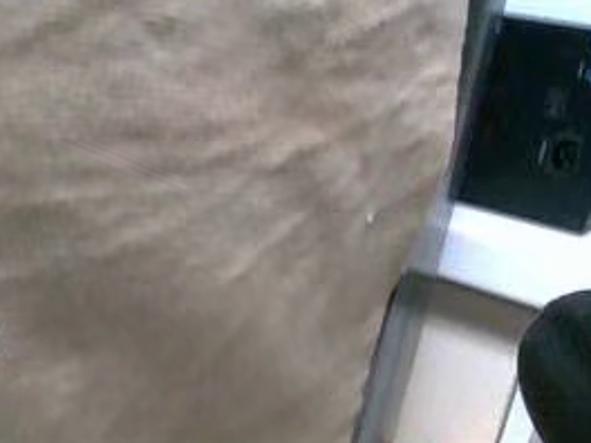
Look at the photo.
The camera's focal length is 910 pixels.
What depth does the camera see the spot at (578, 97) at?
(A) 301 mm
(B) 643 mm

B

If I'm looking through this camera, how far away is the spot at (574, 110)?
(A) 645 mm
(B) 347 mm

A

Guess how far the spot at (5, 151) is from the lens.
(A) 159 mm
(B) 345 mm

A

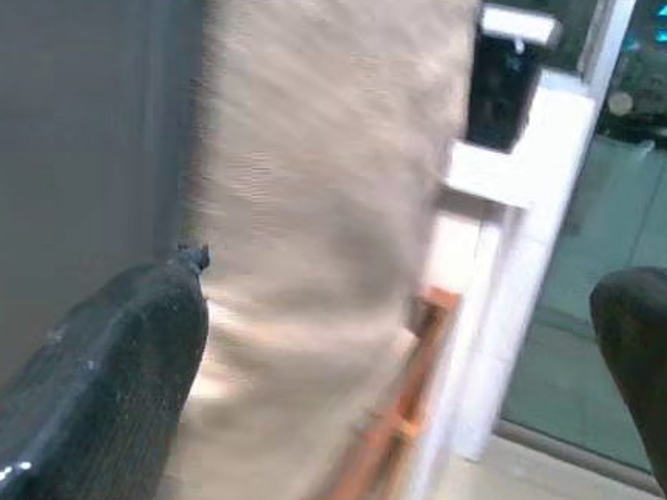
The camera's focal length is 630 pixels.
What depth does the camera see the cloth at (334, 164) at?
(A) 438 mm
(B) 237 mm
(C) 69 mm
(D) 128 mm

B

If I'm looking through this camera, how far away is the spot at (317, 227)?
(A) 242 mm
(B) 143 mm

A

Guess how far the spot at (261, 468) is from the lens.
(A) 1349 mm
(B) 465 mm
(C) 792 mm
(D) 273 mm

D

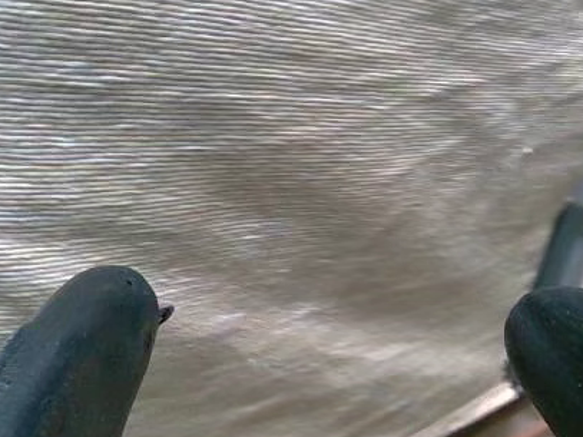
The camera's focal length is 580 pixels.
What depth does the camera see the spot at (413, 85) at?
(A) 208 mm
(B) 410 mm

A

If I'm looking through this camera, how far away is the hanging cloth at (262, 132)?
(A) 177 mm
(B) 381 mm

A

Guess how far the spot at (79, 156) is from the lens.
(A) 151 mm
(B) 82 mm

A

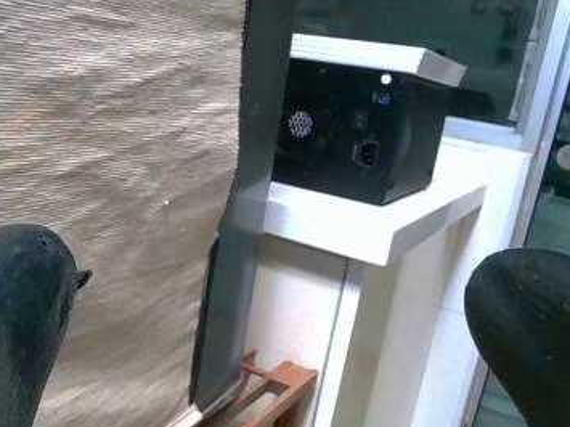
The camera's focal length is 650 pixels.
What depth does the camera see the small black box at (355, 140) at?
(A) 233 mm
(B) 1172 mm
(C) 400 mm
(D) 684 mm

D

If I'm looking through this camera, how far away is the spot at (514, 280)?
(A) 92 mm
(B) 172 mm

A

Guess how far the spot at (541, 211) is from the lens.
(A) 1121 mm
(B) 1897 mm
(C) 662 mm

A

